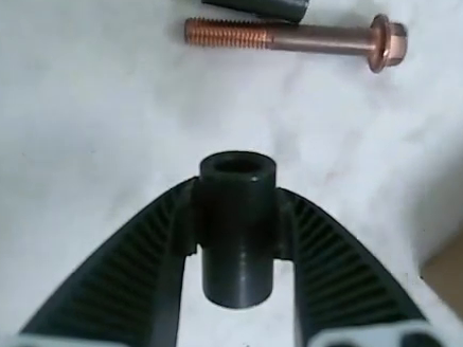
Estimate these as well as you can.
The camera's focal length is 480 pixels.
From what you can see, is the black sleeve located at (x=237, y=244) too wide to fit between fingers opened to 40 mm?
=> no
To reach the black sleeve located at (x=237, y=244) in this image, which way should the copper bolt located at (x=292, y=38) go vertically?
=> down
